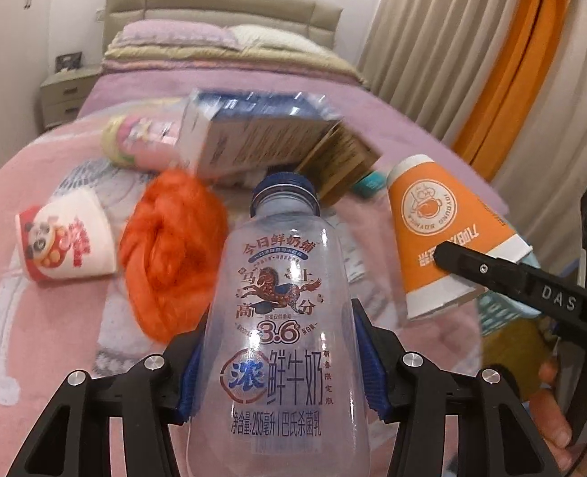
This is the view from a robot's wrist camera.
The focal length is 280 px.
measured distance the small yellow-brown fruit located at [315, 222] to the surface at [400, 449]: not in view
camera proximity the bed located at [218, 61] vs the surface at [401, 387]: the surface at [401, 387]
